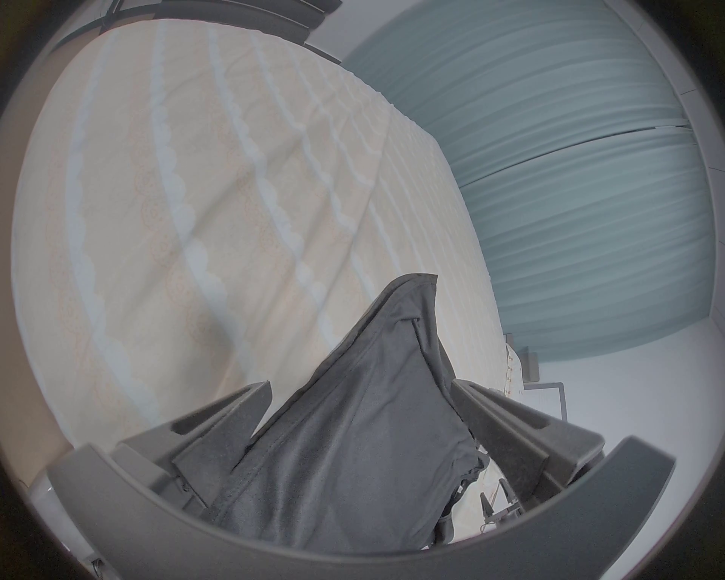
i need the depth for the spot at (429, 222)
Report lengths in inches. -> 16.5 inches
What's the distance to the spot at (396, 243) from the camera position (inches)? -> 11.4 inches
Taking the spot at (246, 247) as the reference, how far behind it is the spot at (432, 224) in depth (inches)? -> 12.0 inches
